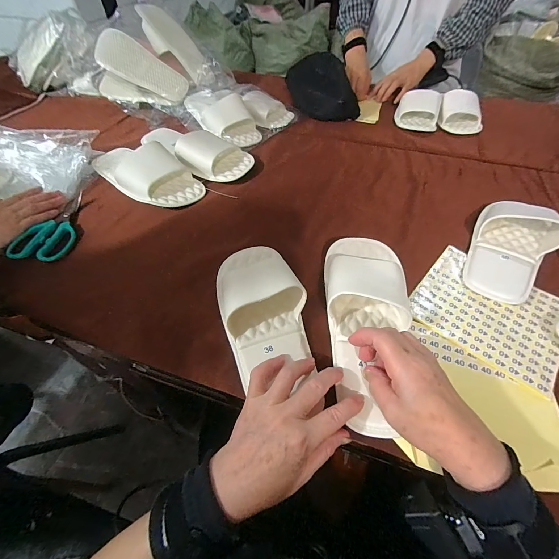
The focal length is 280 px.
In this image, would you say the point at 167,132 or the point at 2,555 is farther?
the point at 2,555

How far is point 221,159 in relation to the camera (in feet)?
1.916

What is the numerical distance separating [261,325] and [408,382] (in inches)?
6.65

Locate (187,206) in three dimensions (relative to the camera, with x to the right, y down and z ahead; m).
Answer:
(-0.163, -0.129, 0.496)

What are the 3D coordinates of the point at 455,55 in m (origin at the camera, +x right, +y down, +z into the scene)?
(0.464, -0.589, 0.738)

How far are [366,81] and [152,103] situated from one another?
56.8cm

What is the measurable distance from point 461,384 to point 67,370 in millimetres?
1375

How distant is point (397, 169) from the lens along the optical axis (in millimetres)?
573

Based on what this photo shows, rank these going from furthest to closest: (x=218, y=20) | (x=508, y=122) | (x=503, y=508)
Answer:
(x=218, y=20) → (x=508, y=122) → (x=503, y=508)

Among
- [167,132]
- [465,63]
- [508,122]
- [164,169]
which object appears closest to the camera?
[164,169]

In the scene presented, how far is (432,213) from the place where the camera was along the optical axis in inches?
19.30

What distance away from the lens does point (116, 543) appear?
25.8 centimetres

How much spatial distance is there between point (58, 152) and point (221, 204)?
1.157 feet

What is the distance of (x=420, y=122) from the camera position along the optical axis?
68.7cm

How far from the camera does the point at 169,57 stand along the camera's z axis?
711mm

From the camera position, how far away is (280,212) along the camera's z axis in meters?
0.489

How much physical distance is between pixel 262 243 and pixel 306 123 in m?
0.424

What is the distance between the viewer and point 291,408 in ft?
0.837

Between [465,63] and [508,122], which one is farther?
[465,63]

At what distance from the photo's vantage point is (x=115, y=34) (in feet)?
2.170

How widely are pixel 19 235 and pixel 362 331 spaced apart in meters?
0.520

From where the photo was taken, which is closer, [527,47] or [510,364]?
[510,364]

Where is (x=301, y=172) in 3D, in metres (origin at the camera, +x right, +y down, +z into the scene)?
(0.044, -0.217, 0.567)
